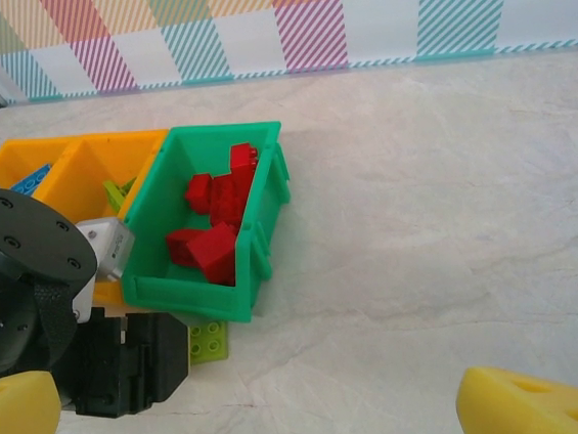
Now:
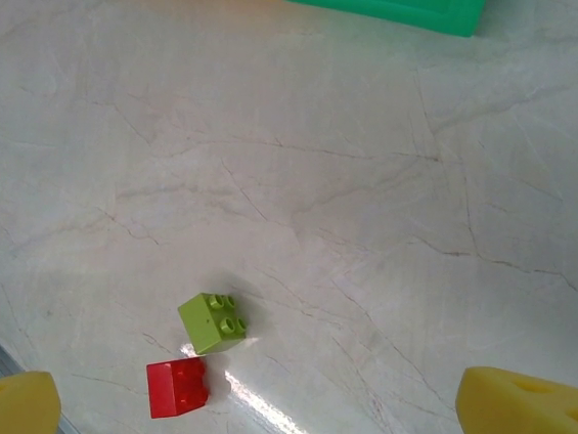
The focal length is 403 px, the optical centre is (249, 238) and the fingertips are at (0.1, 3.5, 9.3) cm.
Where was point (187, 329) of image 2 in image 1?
out of view
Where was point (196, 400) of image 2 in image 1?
out of view
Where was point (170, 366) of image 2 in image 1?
out of view
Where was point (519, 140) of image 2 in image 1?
[298, 383]
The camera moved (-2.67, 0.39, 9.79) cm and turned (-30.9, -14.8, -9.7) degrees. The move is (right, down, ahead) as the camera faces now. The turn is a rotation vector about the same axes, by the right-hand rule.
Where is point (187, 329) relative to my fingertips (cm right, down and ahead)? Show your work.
Same point in image 1: out of view, so can't triangulate
Estimated depth ≈ 23.9 cm
Right of the camera = (x - centre x) * depth / focal length = (187 - 249) * 23.9 / 403 = -3.7 cm
Down from the camera = (y - centre y) * depth / focal length = (329 - 238) * 23.9 / 403 = 5.4 cm
Offset = (right, down, depth) - fingertips = (-3.7, 5.4, 23.9) - (0.1, 3.5, 9.3) = (-3.8, 1.9, 14.6) cm
Between the fingers? no
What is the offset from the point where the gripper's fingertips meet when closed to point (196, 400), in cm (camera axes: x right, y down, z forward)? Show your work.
Same point in image 1: out of view, so can't triangulate
Estimated depth ≈ 24.5 cm
Right of the camera = (x - centre x) * depth / focal length = (196 - 249) * 24.5 / 403 = -3.2 cm
Down from the camera = (y - centre y) * depth / focal length = (400 - 238) * 24.5 / 403 = 9.8 cm
Offset = (right, down, depth) - fingertips = (-3.2, 9.8, 24.5) - (0.1, 3.5, 9.3) = (-3.3, 6.3, 15.2) cm
Between the fingers? no
